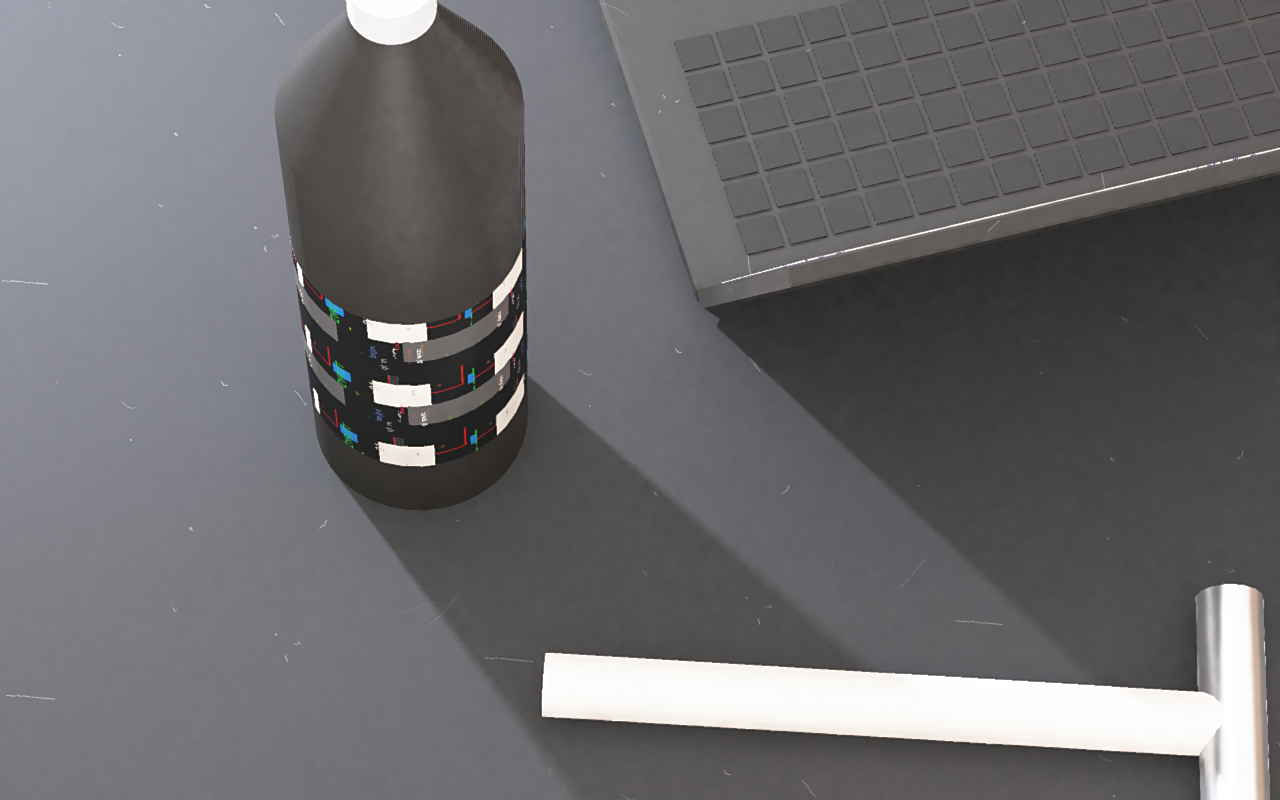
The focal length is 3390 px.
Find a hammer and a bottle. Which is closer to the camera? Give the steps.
Hammer: pixel (964, 704), depth ≈ 131.7 cm
Bottle: pixel (409, 248), depth ≈ 119.3 cm
Compare the depths: 119.3 < 131.7
Closer: bottle
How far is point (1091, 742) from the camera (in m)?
1.320
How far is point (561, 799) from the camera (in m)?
1.322
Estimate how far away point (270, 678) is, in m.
1.343
